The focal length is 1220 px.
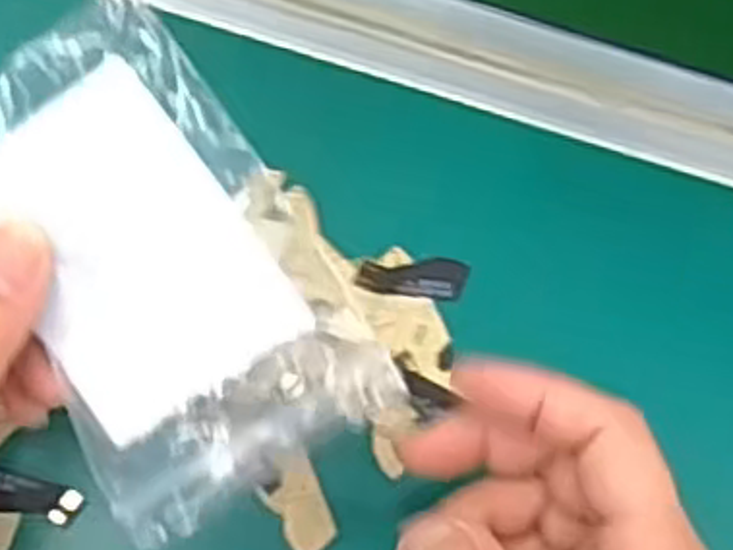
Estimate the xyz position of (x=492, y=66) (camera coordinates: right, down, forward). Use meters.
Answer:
(0.044, -0.073, 0.425)

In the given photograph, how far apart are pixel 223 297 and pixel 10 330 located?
51 millimetres

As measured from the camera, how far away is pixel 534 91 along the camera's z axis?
16.76 inches

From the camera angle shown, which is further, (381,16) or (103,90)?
(381,16)

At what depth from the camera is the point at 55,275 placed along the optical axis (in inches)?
11.52

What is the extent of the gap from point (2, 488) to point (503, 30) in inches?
8.79

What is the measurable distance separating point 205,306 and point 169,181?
0.106 ft

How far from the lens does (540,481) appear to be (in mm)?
332

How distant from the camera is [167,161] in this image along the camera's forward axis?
11.52 inches

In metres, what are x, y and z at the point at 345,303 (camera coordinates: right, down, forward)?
(-0.007, 0.009, 0.383)

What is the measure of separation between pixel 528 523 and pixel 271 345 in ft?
0.300

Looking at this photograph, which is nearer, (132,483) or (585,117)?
(132,483)

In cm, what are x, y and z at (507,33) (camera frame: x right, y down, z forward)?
(4.9, -8.3, 42.2)

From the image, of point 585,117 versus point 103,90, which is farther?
point 585,117

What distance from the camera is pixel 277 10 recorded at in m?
0.414

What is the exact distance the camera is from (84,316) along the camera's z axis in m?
0.297

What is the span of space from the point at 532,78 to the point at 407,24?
48 mm

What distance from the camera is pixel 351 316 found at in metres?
0.383

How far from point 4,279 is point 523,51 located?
0.215 meters

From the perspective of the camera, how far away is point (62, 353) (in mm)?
297

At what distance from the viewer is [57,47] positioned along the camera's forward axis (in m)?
0.267
